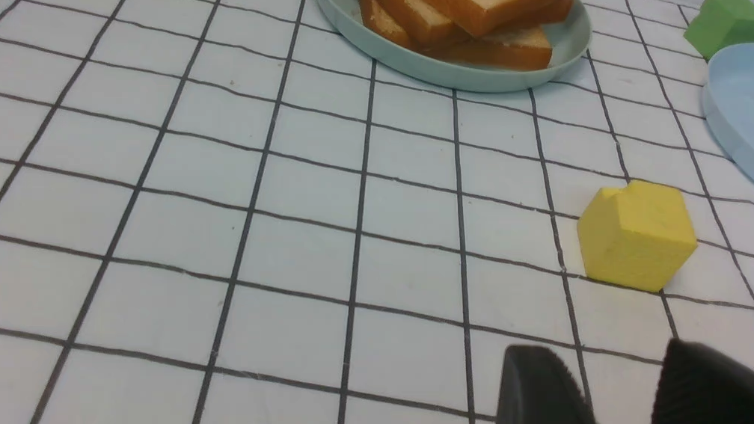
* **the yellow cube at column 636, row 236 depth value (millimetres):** 288
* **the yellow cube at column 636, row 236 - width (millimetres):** 53
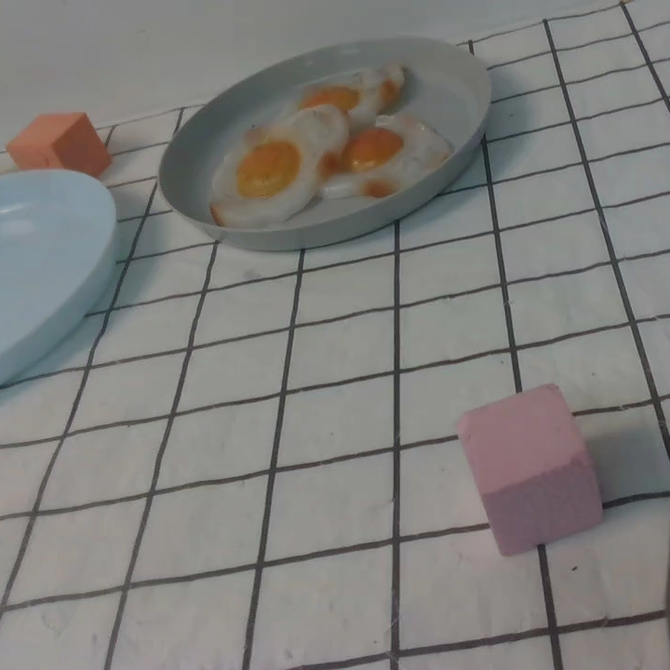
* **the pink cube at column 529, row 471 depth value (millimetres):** 250
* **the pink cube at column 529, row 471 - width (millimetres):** 35
